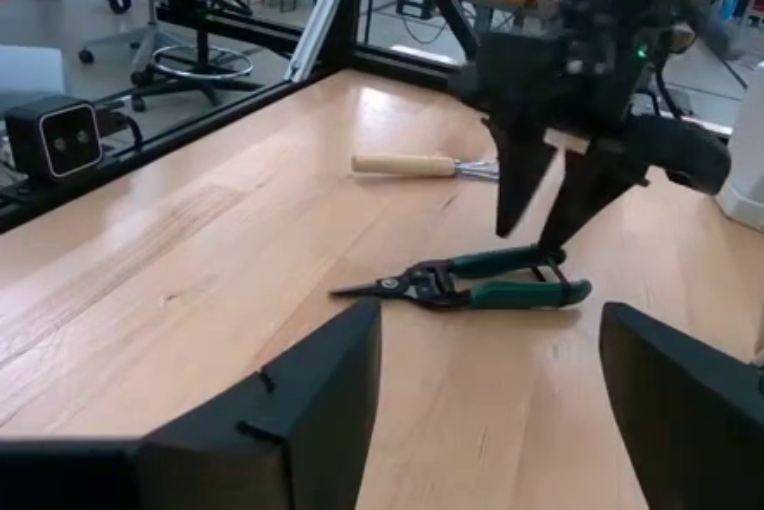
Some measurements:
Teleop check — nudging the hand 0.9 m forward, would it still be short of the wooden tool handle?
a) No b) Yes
a
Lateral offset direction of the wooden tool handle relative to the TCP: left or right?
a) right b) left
b
